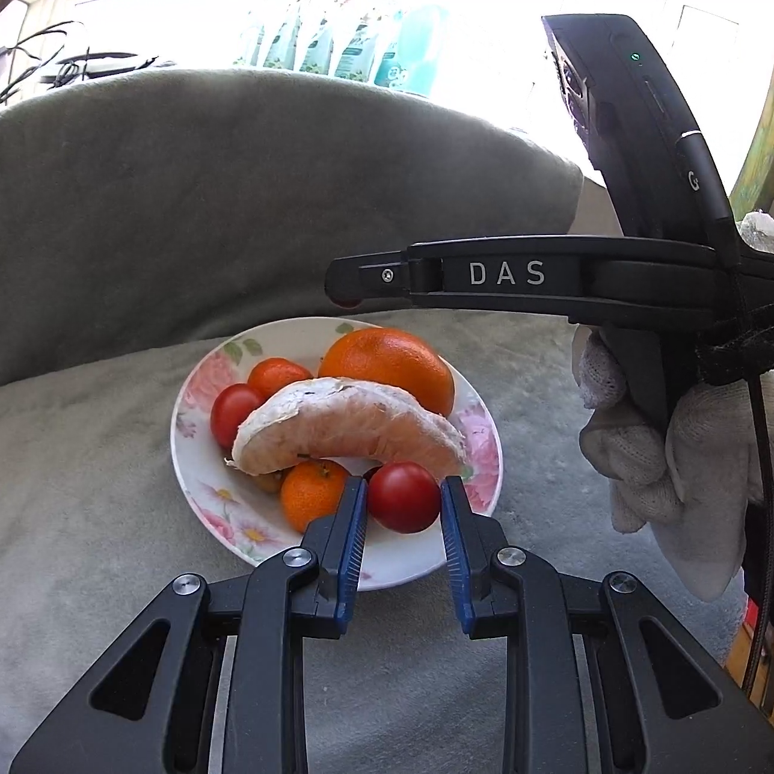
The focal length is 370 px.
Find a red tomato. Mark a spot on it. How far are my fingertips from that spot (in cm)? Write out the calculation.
Where the fingertips would meet: pixel (403, 488), depth ≈ 13.1 cm
Red tomato: pixel (403, 490), depth ≈ 11.4 cm
Ahead = object depth − fingertip depth = 11.4 − 13.1 = -1.7 cm
Right of the fingertips ≈ 0.0 cm
Down from the fingertips ≈ -0.3 cm
Total distance = √(ahead² + right² + down²) = √((-1.7)² + 0.0² + (-0.3)²) = 1.7 cm
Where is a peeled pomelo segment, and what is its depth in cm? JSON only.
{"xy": [319, 417], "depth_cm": 14.8}
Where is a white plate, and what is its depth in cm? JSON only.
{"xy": [246, 517], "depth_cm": 14.6}
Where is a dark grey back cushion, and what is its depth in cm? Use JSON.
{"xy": [159, 207], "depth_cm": 17.9}
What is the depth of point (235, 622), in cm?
6.4
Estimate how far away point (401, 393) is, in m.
0.169
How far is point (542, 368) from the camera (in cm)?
33.9
